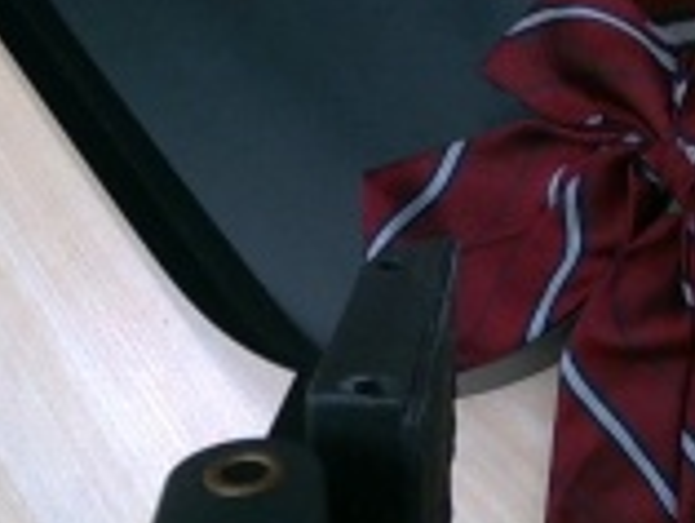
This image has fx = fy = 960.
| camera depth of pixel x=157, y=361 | 0.284 m |
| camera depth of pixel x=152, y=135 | 0.304 m |
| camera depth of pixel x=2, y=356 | 0.303 m |
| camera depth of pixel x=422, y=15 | 0.281 m |
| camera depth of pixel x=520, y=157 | 0.240 m |
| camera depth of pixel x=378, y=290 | 0.093 m |
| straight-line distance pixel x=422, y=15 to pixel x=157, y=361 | 0.125 m |
